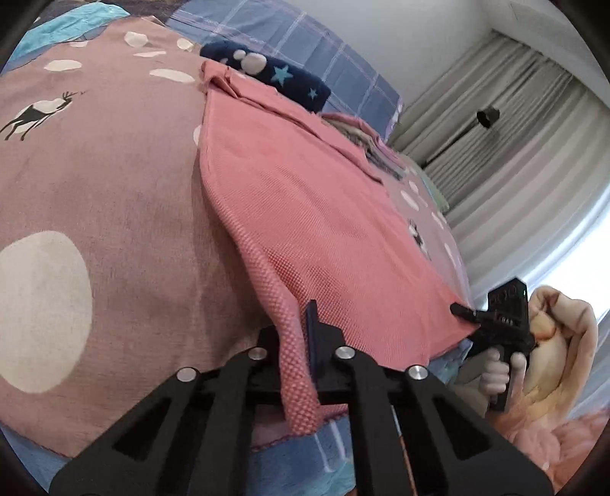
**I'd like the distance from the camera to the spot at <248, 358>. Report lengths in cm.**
Somewhere near 7.3cm.

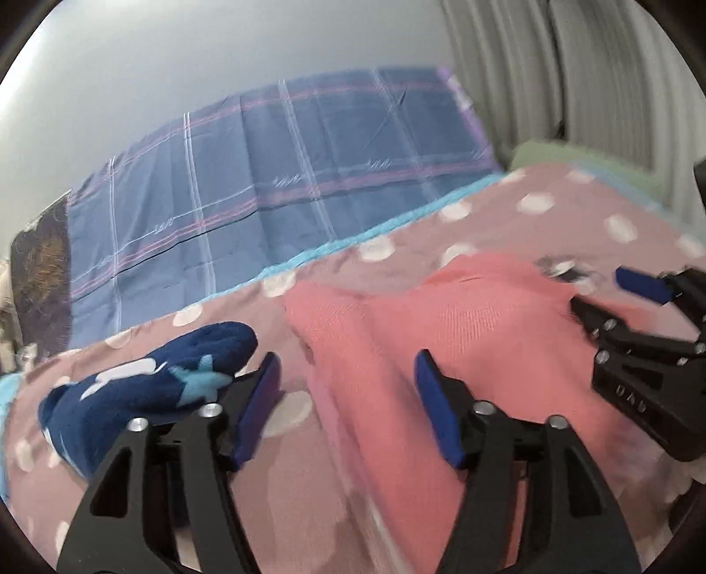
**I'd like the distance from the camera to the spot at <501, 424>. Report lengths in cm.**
Somewhere near 6.2cm.

